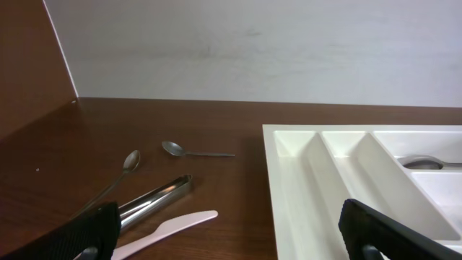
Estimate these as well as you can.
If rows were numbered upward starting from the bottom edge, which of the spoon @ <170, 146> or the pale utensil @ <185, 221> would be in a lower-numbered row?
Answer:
the pale utensil
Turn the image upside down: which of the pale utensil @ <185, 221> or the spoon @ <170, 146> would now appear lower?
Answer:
the spoon
